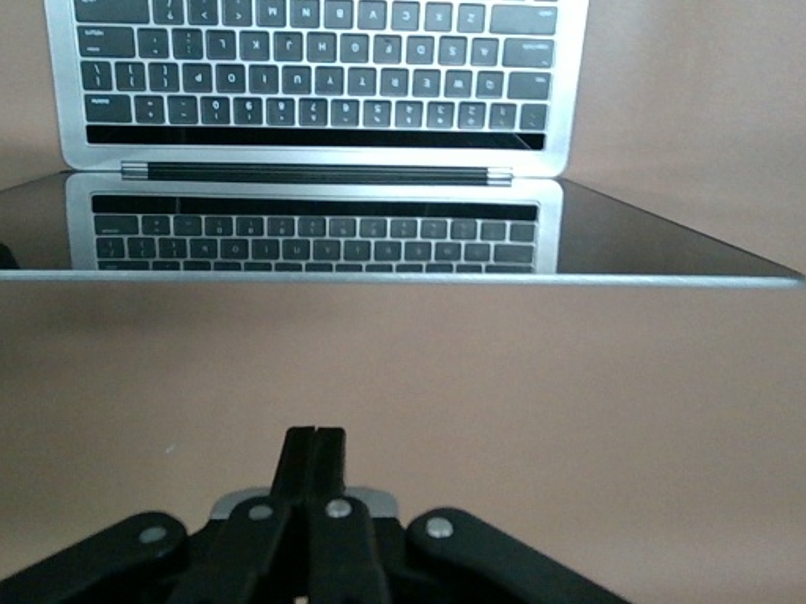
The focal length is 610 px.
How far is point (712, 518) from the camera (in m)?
0.473
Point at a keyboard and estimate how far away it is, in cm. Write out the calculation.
Location: (189, 41)
Edge pixels: (78, 47), (555, 54)
Span in the image = √((555 − 78)² + (54 − 47)²) = 477 px
Physical span ≈ 27.2 cm
Depth = focal length × physical span / span in the image = 610 × 27.2 / 477 = 34.8 cm
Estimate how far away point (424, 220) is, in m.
0.279
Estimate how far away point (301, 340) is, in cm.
40.7
